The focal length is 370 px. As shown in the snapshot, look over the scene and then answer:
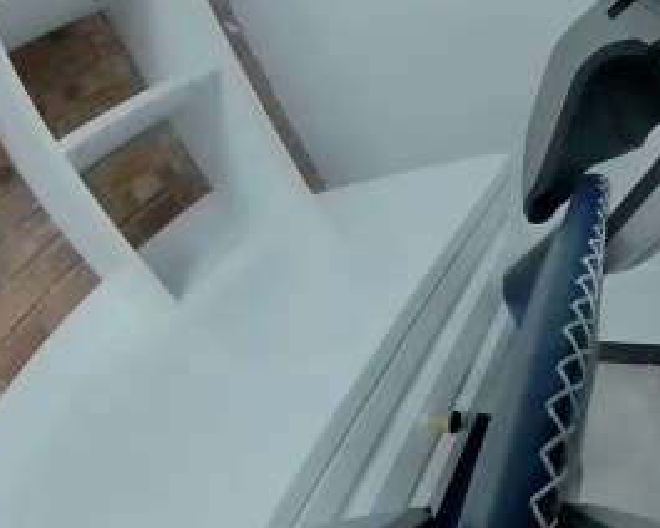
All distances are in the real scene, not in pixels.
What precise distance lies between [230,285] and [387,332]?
0.28m

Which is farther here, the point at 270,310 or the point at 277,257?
the point at 277,257

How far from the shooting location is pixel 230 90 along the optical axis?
1.938 feet

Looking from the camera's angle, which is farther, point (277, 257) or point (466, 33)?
point (466, 33)

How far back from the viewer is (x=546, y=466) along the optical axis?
0.258 ft

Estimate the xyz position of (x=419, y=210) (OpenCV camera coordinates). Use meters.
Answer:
(0.089, -0.057, 0.386)

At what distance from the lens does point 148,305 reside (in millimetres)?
524

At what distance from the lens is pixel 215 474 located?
9.05 inches

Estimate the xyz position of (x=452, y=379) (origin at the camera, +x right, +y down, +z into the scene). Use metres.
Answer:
(0.100, 0.099, 0.300)

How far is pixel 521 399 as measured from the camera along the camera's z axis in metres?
0.09

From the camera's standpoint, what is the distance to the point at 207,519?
0.20 meters

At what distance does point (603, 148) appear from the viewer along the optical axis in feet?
0.49

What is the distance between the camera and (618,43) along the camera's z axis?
113 millimetres

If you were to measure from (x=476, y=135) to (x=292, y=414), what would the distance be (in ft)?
2.31

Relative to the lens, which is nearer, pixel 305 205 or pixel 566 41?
pixel 566 41

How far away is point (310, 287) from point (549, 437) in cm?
29.1

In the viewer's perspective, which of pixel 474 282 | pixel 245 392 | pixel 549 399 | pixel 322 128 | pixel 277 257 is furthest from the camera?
pixel 322 128

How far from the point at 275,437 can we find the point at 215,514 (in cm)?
5.9

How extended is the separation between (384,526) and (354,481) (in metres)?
0.15

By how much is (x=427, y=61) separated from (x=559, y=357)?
0.77m

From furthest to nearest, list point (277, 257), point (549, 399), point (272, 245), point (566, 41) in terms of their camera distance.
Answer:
point (272, 245)
point (277, 257)
point (566, 41)
point (549, 399)

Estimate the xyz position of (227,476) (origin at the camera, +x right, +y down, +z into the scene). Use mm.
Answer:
(-71, 127, 222)

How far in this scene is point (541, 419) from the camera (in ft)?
0.28
